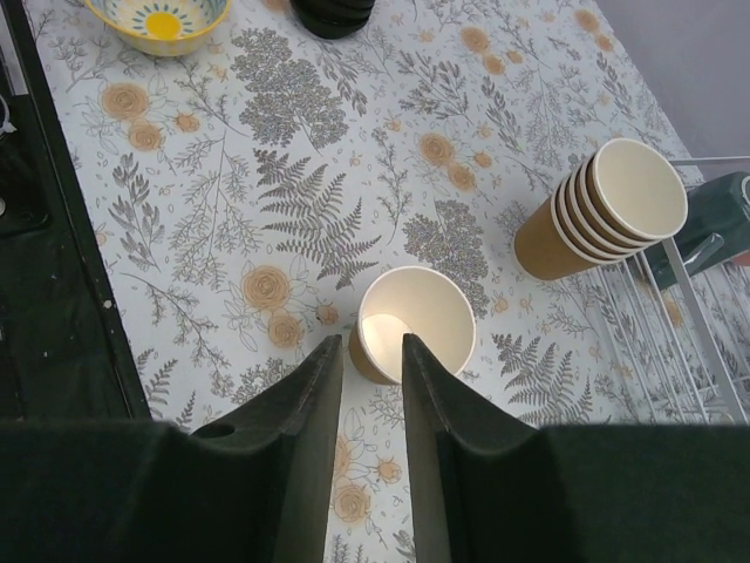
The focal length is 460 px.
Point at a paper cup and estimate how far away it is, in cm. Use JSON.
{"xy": [636, 190], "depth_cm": 35.8}
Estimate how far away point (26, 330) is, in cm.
33.8
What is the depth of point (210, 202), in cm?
40.6
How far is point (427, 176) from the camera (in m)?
0.479
